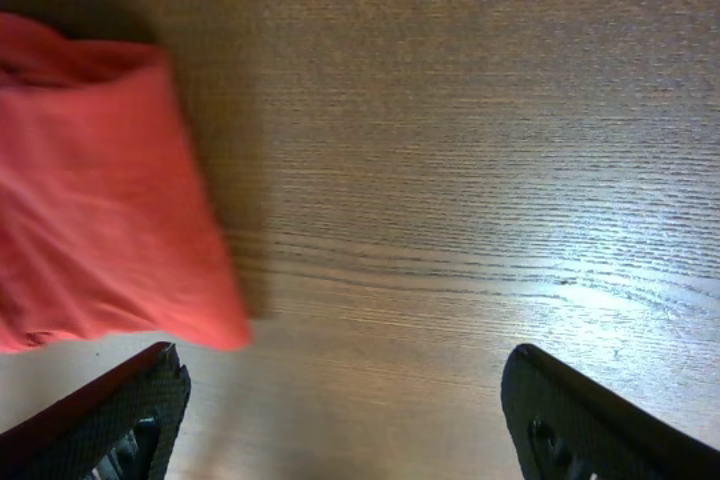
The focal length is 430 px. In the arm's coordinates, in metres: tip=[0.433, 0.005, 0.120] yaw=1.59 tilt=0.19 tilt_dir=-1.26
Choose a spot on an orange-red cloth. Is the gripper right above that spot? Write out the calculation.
Orange-red cloth: at (114, 278)
Spot straight below the gripper: (395, 187)
Gap right in the image ≈ -0.143 m
Gap up in the image ≈ -0.051 m
Image right, in the arm's axes = (cos(yaw), sin(yaw)) = (cos(1.59), sin(1.59)) = (-0.019, 1.000)
Image up, in the arm's axes = (-sin(yaw), cos(yaw)) = (-1.000, -0.019)
Move = gap right × image right + gap up × image up = -0.143 × (-0.019, 1.000) + (-0.051) × (-1.000, -0.019) = (0.054, -0.142) m
Goal = tip + move = (0.433, 0.005) + (0.054, -0.142) = (0.487, -0.137) m
Length of the move = √(0.054² + (-0.142)²) = 0.152 m
Lined up (within 0.02 m)? 0.152 ≥ 0.02, so no
